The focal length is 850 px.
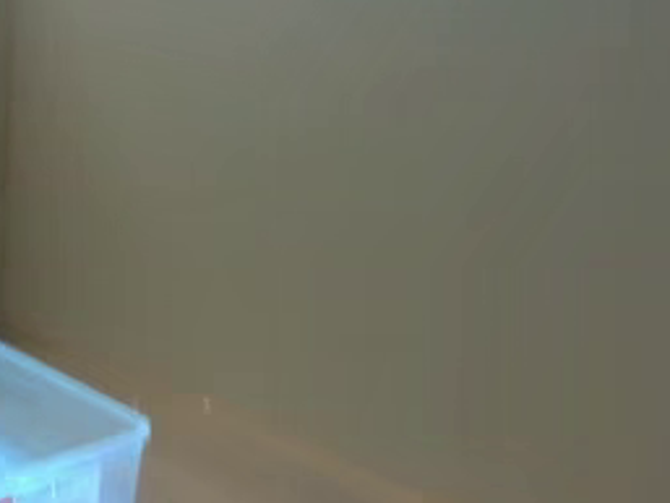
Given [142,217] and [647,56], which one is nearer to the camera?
[647,56]

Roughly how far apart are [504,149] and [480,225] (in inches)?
2.47

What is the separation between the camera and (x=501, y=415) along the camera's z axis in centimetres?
70.1

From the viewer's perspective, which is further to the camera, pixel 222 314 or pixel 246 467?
pixel 222 314

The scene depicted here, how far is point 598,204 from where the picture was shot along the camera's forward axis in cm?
63.7

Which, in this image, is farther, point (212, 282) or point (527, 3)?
point (212, 282)

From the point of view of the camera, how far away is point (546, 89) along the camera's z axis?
649mm

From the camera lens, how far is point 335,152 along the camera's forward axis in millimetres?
765

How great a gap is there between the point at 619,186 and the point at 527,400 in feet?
0.60

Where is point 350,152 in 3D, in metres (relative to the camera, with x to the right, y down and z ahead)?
(0.012, -0.088, 0.755)

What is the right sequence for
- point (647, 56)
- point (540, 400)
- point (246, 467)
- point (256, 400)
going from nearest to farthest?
point (647, 56) < point (540, 400) < point (246, 467) < point (256, 400)

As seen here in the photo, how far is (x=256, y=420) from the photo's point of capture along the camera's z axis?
85.9 centimetres

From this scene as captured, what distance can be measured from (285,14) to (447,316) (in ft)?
1.02

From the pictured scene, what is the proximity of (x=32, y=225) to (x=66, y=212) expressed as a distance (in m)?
0.08

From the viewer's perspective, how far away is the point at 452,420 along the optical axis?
28.69 inches

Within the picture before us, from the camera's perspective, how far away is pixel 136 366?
955mm

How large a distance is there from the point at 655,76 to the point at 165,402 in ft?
1.86

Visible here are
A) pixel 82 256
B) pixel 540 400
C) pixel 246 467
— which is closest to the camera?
pixel 540 400

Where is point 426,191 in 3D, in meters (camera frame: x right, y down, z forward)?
(0.074, -0.050, 0.717)

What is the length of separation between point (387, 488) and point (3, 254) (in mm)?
619

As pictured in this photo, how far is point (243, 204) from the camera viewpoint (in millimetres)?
834

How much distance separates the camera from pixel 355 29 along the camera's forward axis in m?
0.74

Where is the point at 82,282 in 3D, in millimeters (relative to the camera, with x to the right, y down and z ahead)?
(-305, 38, 994)
